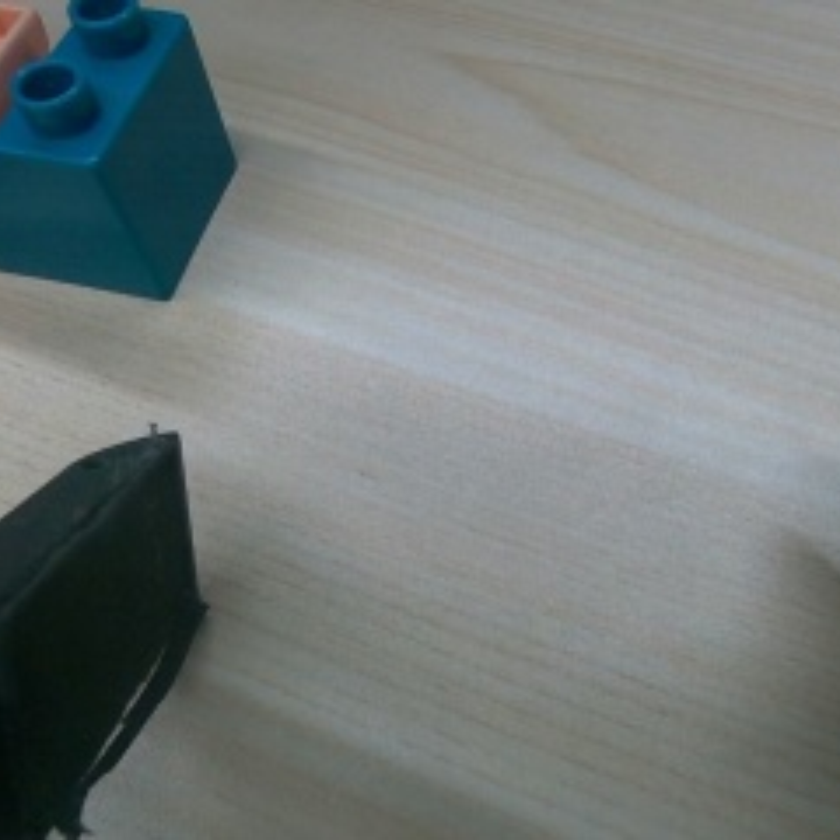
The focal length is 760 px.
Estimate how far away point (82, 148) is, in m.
0.099
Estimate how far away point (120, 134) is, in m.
0.101
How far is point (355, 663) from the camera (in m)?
0.095
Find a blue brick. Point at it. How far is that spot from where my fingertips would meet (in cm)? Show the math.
Where the fingertips would meet: at (517, 464), depth ≈ 11.2 cm
Blue brick: at (106, 166), depth ≈ 10.0 cm
Ahead = object depth − fingertip depth = 10.0 − 11.2 = -1.2 cm
Right of the fingertips ≈ -5.5 cm
Down from the fingertips ≈ -4.0 cm
Total distance = √(ahead² + right² + down²) = √((-1.2)² + (-5.5)² + (-4.0)²) = 6.9 cm
